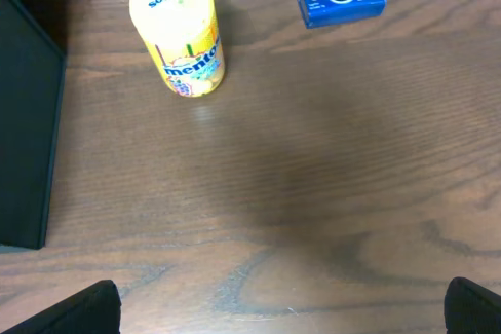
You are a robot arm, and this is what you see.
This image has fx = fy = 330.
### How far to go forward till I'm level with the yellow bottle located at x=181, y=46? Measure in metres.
0.177

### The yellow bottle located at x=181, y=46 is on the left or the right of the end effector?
left

